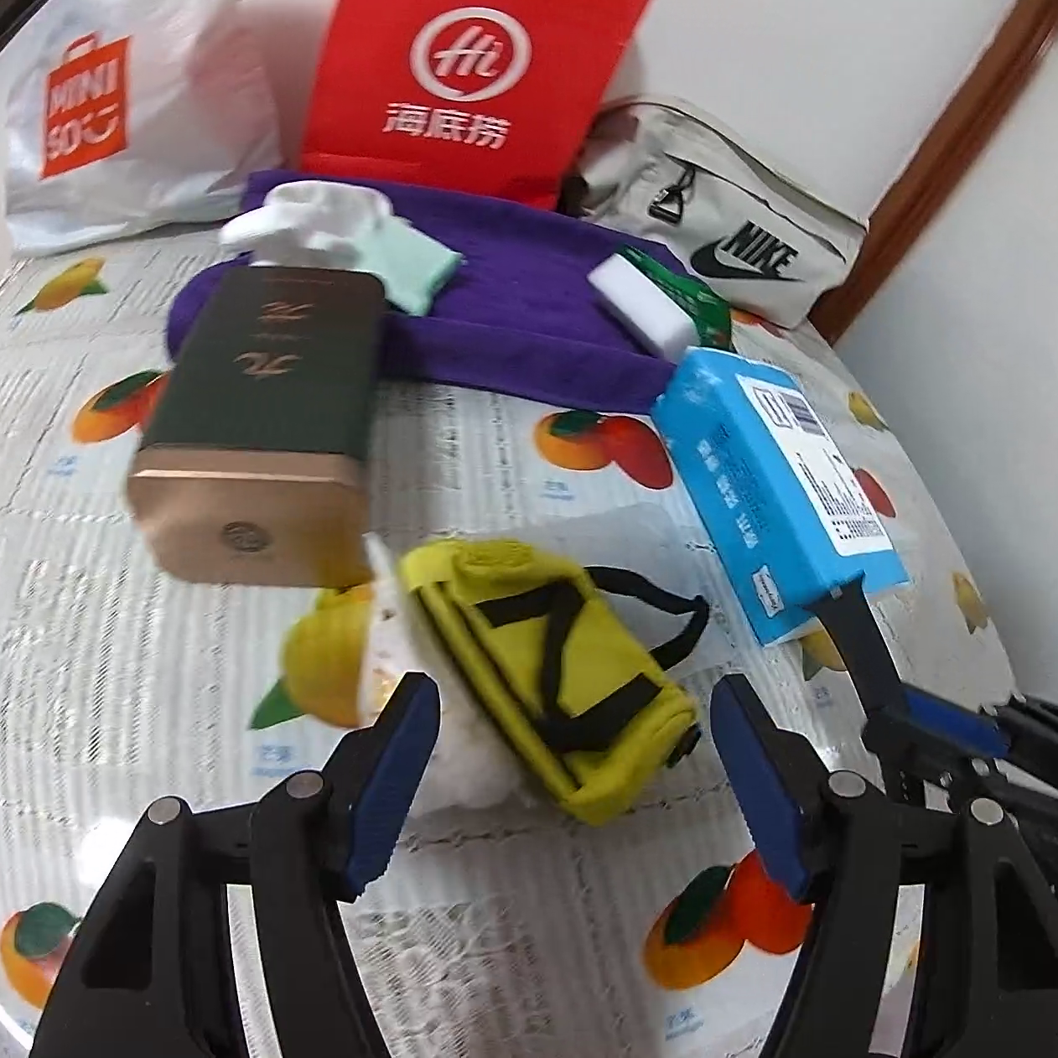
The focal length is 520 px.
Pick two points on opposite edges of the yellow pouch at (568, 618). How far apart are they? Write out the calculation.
Real size ≈ 9.6 cm
Edge pixels: (511, 540), (673, 762)
Apparent size = sqrt((673 - 511)^2 + (762 - 540)^2) = 275 px
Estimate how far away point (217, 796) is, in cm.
12.0
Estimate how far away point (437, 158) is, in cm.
31.1
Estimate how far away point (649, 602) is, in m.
0.231
